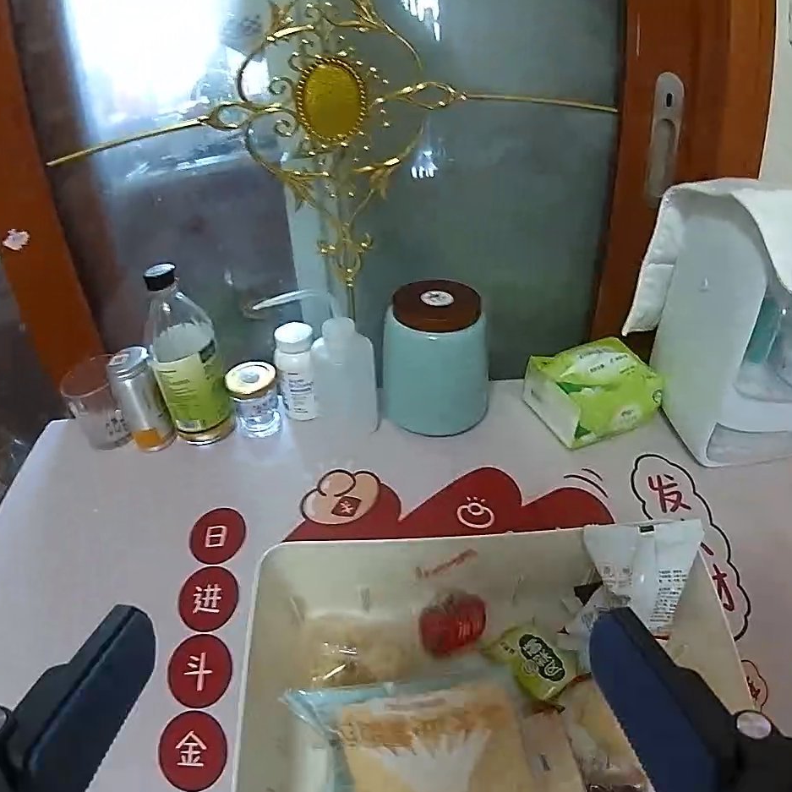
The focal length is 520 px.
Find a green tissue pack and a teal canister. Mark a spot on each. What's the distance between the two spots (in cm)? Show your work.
Green tissue pack: pixel (592, 392), depth ≈ 48.0 cm
Teal canister: pixel (433, 324), depth ≈ 46.2 cm
Difference in the image plane ≈ 17.3 cm
Depth difference = 48.0 − 46.2 = 1.8 cm
Straight-line distance = √(difference in the image plane² + depth difference²) = √(17.3² + 1.8²) = 17.4 cm
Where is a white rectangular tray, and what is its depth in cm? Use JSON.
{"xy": [310, 576], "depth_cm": 36.8}
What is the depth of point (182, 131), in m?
0.407
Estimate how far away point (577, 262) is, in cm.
53.7
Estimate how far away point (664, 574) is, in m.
0.304
